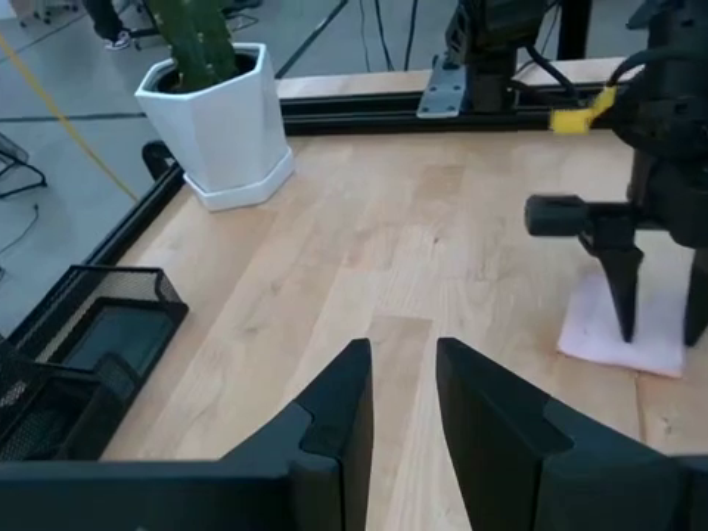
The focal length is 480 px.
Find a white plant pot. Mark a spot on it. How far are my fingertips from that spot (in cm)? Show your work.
Where the fingertips would meet: pixel (400, 353), depth: about 11.0 cm
White plant pot: pixel (220, 123), depth: about 46.7 cm
Forward = object depth - fingertip depth = 46.7 - 11.0 = 35.7 cm
Right of the fingertips: about -14.3 cm
Down from the fingertips: about -16.3 cm
Total distance = sqrt(forward^2 + right^2 + down^2) = sqrt(35.7^2 + (-14.3)^2 + (-16.3)^2) = 41.8 cm
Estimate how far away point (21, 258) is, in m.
2.115
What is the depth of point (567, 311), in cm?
35.9
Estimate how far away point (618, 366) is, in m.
0.320
